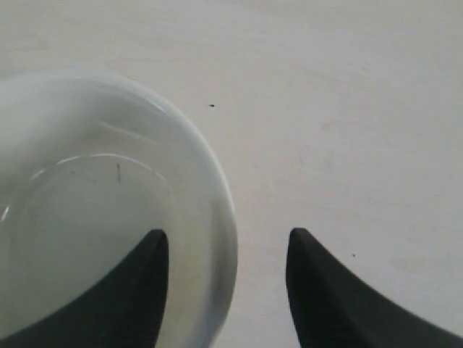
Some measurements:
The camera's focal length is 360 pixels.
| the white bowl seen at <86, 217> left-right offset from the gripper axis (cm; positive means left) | 7 |
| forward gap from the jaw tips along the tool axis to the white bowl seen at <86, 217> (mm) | 47 |
